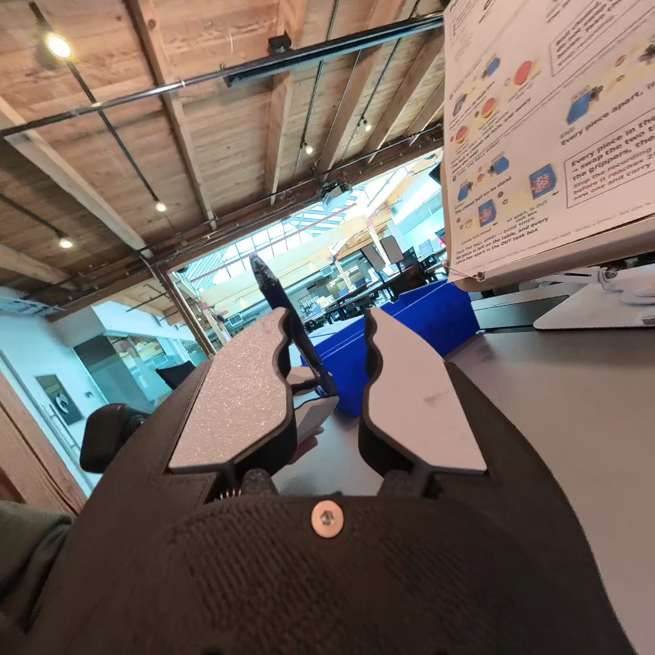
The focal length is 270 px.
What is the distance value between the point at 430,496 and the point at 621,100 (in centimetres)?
33.4

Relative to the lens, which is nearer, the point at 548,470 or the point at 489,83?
the point at 548,470

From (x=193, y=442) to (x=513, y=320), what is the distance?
1.606 ft

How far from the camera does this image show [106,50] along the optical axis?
7.060 feet

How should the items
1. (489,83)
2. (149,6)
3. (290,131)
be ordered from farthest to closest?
(290,131) → (149,6) → (489,83)

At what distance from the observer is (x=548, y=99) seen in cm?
26.6

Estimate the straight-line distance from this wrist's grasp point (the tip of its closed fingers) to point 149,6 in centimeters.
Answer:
293.8

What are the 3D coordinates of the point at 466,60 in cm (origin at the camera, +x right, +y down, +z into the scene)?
(18.9, -36.3, 37.3)

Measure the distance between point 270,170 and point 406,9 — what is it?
101.14 inches

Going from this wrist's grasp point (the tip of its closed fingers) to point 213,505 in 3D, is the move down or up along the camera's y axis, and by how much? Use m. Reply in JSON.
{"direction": "down", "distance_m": 0.042}

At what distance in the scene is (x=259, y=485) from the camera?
5.8cm

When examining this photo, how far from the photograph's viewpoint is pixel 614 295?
1.104ft

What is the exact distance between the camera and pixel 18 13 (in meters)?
1.747

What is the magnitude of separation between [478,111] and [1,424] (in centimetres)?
112.9

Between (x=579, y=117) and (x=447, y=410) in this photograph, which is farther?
(x=579, y=117)

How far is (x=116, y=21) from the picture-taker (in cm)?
202.4

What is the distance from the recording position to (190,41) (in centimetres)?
237.9

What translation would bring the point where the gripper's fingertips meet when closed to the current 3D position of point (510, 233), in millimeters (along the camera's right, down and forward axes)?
(200, -95, 155)

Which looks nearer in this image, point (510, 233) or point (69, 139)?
point (510, 233)

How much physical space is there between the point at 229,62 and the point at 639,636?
392.1 centimetres

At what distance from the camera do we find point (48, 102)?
7.410ft

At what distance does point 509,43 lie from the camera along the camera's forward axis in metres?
0.308

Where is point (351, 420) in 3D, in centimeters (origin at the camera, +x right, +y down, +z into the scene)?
(3.5, 13.8, 40.7)

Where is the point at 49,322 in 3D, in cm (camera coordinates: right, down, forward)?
(-451.9, -7.5, 446.9)

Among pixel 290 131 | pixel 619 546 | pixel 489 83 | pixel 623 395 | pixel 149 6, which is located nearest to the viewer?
pixel 619 546

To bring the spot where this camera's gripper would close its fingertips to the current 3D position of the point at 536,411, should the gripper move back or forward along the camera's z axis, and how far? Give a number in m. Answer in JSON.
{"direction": "forward", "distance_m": 0.090}

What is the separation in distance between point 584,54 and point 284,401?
38.4 cm
